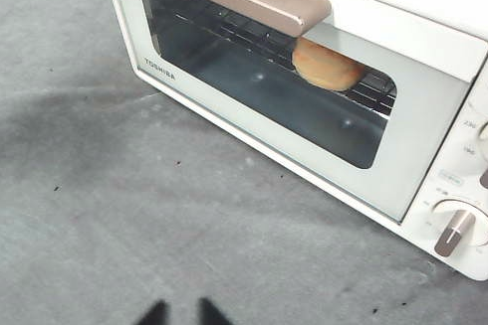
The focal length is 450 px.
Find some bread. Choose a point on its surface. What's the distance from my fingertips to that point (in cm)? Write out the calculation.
Where the fingertips would meet: at (184, 313), depth ≈ 12.3 cm
Bread: at (328, 67), depth ≈ 29.9 cm
Forward = object depth - fingertip depth = 29.9 - 12.3 = 17.6 cm
Right of the fingertips ≈ 9.6 cm
Down from the fingertips ≈ -12.2 cm
Total distance = √(forward² + right² + down²) = √(17.6² + 9.6² + (-12.2)²) = 23.5 cm
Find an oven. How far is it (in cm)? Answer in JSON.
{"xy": [412, 184], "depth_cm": 29.4}
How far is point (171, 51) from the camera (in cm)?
44.6
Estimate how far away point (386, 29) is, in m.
0.228
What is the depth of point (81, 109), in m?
0.495
